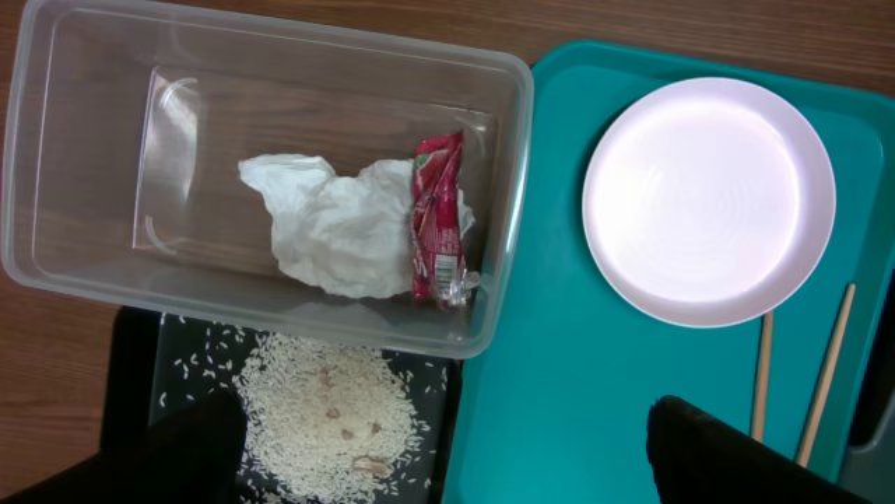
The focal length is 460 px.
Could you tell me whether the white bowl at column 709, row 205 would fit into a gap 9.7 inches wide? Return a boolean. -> true
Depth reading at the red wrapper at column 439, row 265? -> The camera is separated from the red wrapper at column 439, row 265 by 13 inches.
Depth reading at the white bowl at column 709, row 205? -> From the look of it, the white bowl at column 709, row 205 is 14 inches from the camera.
